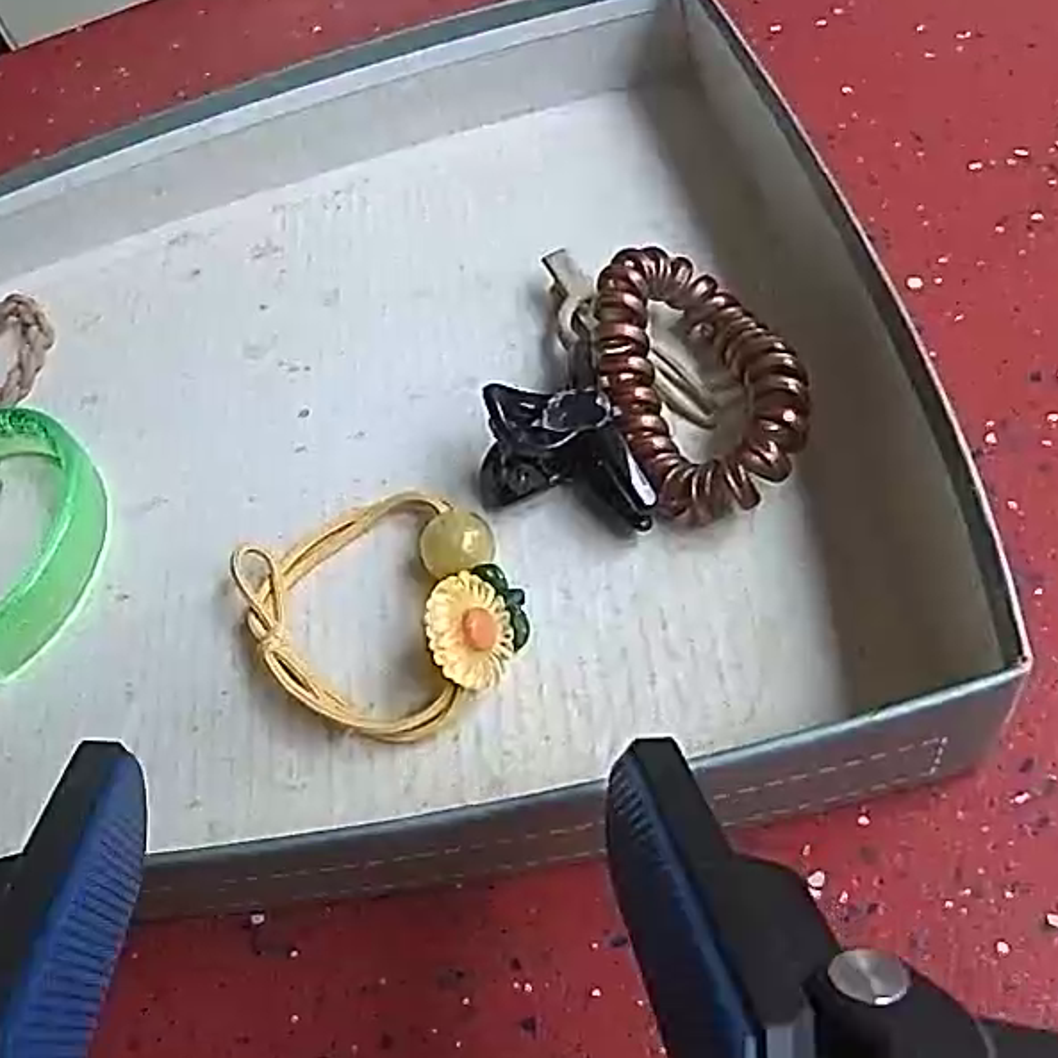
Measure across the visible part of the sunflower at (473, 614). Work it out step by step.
Actual size: about 2.0 cm
Edge pixels: (461, 571), (494, 684)
Size in the image = sqrt((494 - 461)^2 + (684 - 571)^2) = 118 px
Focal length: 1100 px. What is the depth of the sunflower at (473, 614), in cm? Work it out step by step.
Distance from the camera = focal length * actual size / size in the image = 1100 * 2.0 / 118 = 18.6 cm
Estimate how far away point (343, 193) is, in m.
0.29
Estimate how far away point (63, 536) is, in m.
0.23
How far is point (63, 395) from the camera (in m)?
0.28
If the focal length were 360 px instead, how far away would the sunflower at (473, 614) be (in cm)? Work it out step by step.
Distance from the camera = focal length * actual size / size in the image = 360 * 2.0 / 118 = 6.1 cm
